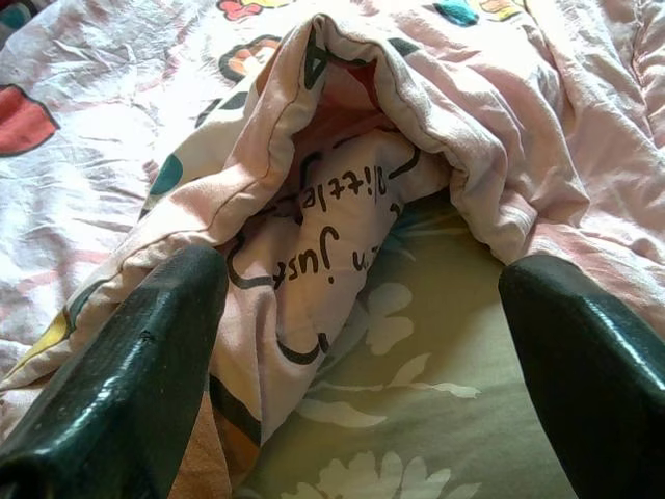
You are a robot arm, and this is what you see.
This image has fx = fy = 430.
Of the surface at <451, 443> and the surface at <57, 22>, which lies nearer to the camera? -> surface at <451, 443>
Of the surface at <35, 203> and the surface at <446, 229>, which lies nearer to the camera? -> surface at <446, 229>
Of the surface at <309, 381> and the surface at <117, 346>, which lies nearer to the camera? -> surface at <117, 346>
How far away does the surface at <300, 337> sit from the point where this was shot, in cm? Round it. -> 19
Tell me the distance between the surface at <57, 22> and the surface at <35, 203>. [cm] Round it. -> 20
